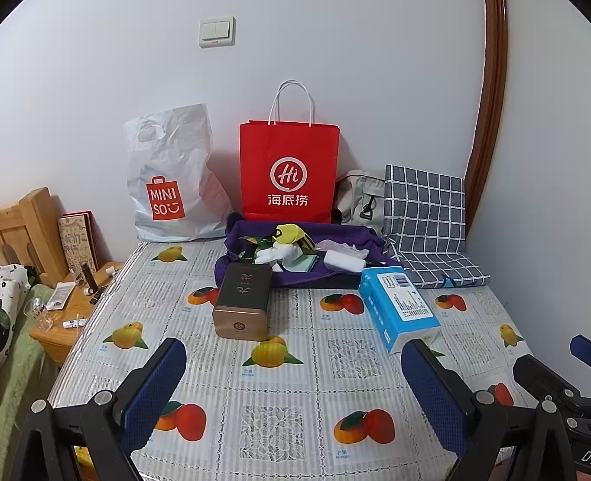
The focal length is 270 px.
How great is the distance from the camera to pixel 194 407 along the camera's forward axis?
281 mm

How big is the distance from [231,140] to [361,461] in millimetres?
731

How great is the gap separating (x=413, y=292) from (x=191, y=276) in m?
0.430

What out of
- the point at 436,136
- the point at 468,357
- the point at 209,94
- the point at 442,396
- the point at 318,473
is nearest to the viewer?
the point at 442,396

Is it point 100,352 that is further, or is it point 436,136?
point 436,136

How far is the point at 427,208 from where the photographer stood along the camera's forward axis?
61.8cm

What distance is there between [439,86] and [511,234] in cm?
47.7

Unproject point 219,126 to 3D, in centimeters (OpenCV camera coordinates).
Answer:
(-20.0, -30.4, 64.3)

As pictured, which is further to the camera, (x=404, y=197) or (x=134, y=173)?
(x=404, y=197)

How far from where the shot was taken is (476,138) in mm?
672

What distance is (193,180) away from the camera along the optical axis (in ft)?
1.713

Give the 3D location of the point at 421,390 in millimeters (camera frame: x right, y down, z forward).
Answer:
(50, 58, 84)

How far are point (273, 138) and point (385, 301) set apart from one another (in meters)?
0.417

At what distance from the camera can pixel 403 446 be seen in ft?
0.799

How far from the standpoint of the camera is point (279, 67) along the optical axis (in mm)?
574

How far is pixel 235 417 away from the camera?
27.8 centimetres

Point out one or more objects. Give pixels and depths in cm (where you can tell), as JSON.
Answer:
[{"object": "dark tin", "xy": [243, 301], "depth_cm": 38.2}, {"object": "white plastic bag", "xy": [170, 181], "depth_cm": 51.1}, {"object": "purple cloth", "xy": [251, 231]}, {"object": "grey bag", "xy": [359, 197], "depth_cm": 66.9}, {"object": "red paper bag", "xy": [290, 168], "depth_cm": 61.0}]

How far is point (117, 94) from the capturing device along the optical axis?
547 mm
